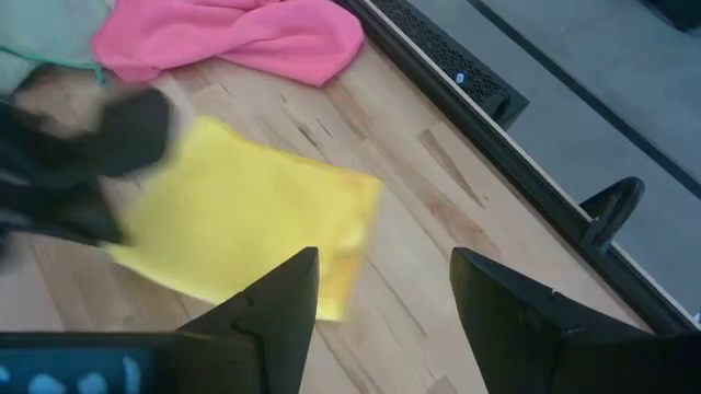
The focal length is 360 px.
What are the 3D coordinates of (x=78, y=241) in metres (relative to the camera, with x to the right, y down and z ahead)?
(-0.198, 0.030, 0.253)

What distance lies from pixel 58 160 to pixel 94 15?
10.86 inches

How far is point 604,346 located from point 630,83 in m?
2.153

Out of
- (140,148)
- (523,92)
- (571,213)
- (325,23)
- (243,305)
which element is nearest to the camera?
(243,305)

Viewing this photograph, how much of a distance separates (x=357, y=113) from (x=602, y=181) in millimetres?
1428

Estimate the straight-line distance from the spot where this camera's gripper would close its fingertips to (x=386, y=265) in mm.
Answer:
215

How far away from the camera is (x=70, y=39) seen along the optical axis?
36.4 cm

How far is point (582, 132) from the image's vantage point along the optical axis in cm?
151.2

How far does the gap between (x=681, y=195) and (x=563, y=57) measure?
793mm

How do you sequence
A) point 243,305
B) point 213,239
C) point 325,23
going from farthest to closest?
point 325,23
point 213,239
point 243,305

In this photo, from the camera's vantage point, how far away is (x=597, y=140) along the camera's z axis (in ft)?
4.928

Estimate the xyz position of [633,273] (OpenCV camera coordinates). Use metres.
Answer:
(0.260, 0.068, 0.326)

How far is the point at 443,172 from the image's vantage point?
36.9cm

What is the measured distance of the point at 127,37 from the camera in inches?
14.99

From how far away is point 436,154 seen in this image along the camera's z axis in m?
0.377

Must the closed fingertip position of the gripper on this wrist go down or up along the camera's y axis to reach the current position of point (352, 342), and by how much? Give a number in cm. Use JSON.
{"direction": "down", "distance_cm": 9.8}

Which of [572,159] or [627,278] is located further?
[572,159]

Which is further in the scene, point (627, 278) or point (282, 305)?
point (627, 278)

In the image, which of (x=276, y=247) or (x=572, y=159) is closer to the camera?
(x=276, y=247)

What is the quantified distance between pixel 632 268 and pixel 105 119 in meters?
0.436

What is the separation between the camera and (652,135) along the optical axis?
1.549 metres

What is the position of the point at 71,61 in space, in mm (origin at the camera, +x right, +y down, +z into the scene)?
(-287, -141, 359)

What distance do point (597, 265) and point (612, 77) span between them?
180.8 cm

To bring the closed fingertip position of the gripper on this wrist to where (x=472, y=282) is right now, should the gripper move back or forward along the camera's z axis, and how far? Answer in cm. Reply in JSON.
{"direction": "back", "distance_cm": 1.8}

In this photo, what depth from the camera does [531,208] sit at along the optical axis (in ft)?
1.188

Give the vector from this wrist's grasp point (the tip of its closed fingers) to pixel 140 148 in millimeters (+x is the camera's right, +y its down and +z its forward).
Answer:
(-132, -48, 92)

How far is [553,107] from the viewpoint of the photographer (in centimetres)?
155.8
